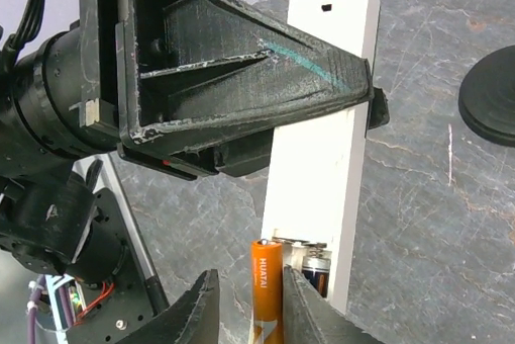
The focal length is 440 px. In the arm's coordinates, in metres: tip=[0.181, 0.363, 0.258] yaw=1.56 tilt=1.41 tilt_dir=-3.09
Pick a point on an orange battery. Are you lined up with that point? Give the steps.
Orange battery: at (266, 304)
Going straight down, the gripper lands at: (252, 279)
Error right in the picture ≈ 0.003 m
Error up in the picture ≈ -0.008 m
Picture right, in the arm's axes = (cos(yaw), sin(yaw)) = (cos(1.56), sin(1.56)) = (0.011, 1.000)
Picture up, in the arm's axes = (-sin(yaw), cos(yaw)) = (-1.000, 0.011)
Move = error right × picture right + error up × picture up = 0.003 × (0.011, 1.000) + (-0.008) × (-1.000, 0.011) = (0.008, 0.003) m
New position = tip + move = (0.181, 0.363) + (0.008, 0.003) = (0.189, 0.366) m
Distance to move = √(0.008² + 0.003²) = 0.009 m
Lined up (within 0.02 m)? 0.009 < 0.02, so yes
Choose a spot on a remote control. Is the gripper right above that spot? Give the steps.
Remote control: at (324, 155)
Going straight down, the gripper lands at: (252, 279)
Error right in the picture ≈ 0.031 m
Error up in the picture ≈ 0.035 m
Picture right, in the arm's axes = (cos(yaw), sin(yaw)) = (cos(1.56), sin(1.56)) = (0.011, 1.000)
Picture up, in the arm's axes = (-sin(yaw), cos(yaw)) = (-1.000, 0.011)
Move = error right × picture right + error up × picture up = 0.031 × (0.011, 1.000) + 0.035 × (-1.000, 0.011) = (-0.035, 0.031) m
New position = tip + move = (0.181, 0.363) + (-0.035, 0.031) = (0.146, 0.394) m
Distance to move = √((-0.035)² + 0.031²) = 0.047 m
Lined up (within 0.02 m)? 0.047 ≥ 0.02, so no
